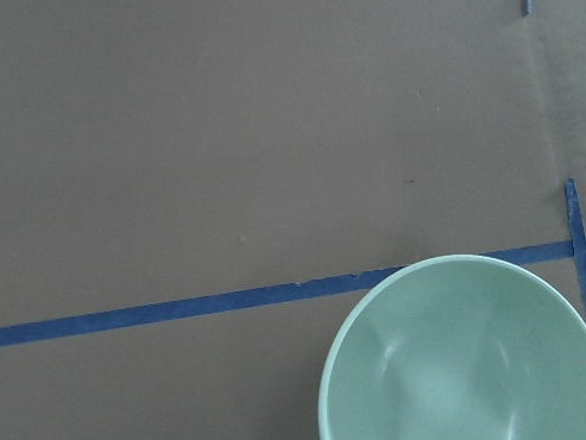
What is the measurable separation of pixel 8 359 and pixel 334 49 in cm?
24.7

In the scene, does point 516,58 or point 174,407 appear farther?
point 516,58

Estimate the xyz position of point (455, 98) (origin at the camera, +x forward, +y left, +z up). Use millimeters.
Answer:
(327, -97, 72)

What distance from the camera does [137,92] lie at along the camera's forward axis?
1.031 ft

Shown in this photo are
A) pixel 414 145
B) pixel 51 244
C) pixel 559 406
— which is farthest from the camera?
pixel 414 145

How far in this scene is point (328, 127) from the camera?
1.047 ft

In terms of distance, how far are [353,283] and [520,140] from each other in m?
0.132

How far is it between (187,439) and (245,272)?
3.60 inches

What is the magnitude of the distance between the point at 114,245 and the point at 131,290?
26 millimetres

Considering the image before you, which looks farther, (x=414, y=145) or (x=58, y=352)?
(x=414, y=145)

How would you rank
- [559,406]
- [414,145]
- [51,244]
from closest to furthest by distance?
[559,406], [51,244], [414,145]

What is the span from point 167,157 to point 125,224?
4.3 cm

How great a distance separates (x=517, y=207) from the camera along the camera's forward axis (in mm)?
320

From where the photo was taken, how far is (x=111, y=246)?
30.2cm

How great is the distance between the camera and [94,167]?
30.7 centimetres

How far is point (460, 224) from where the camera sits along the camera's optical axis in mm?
316

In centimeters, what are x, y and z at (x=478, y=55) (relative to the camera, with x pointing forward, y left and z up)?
(33.2, -11.2, 10.0)

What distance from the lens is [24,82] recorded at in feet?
1.019

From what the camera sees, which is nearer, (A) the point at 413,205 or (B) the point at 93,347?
(B) the point at 93,347

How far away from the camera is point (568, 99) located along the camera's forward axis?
33.2 cm

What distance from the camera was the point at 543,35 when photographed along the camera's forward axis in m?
0.337

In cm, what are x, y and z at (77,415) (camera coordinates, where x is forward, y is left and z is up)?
(28.9, 11.1, -10.1)

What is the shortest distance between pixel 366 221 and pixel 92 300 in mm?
155
